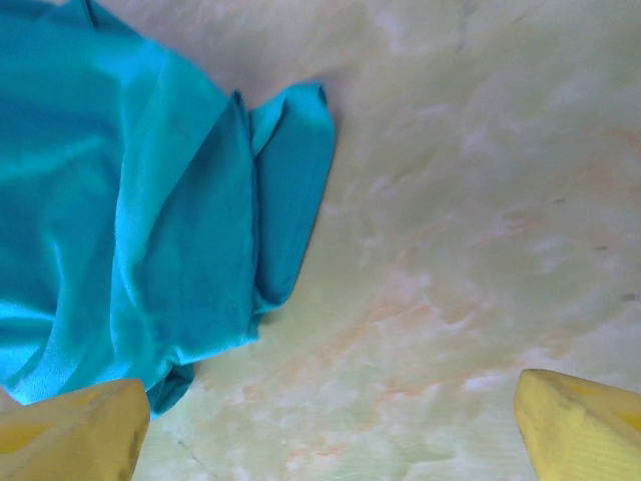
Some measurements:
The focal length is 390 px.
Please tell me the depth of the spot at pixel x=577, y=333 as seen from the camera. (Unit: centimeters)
The camera is 14.2 centimeters from the spot at pixel x=577, y=333.
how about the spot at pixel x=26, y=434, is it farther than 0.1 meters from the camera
no
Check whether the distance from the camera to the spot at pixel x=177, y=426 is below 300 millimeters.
yes
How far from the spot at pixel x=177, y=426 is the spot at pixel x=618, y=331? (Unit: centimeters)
It comes to 22.4 centimeters.
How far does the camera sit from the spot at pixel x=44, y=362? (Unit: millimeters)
203 millimeters.
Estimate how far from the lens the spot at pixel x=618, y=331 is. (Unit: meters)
That's 0.136 meters.
